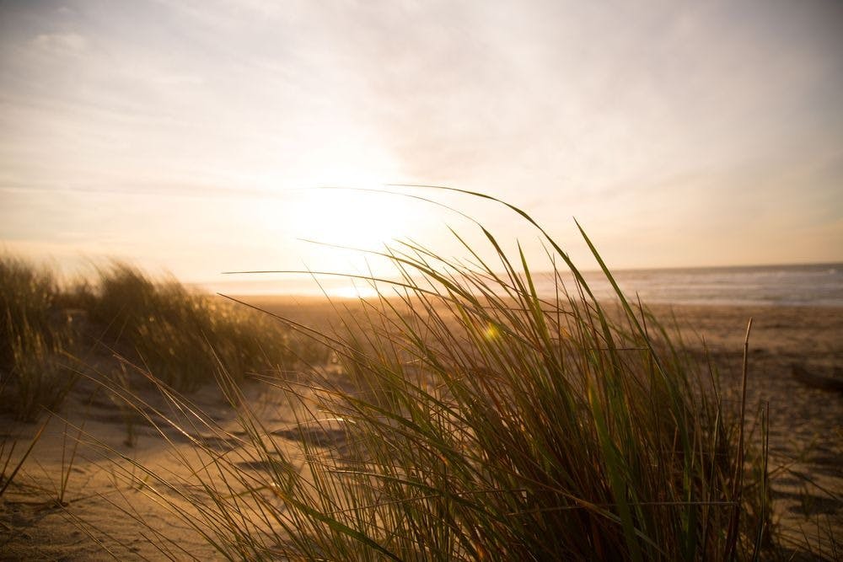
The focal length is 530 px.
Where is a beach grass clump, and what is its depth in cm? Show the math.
Location: (183, 329)
Opposite edges: (90, 302), (292, 361)
Size in pixels = √((292 − 90)² + (361 − 302)²) = 210 px
Real size ≈ 170.0 cm
Distance from the camera = focal length × real size / size in pixels = 530 × 170.0 / 210 = 429.0 cm
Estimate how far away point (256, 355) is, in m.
4.082
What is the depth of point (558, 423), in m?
1.410
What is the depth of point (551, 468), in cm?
143.2
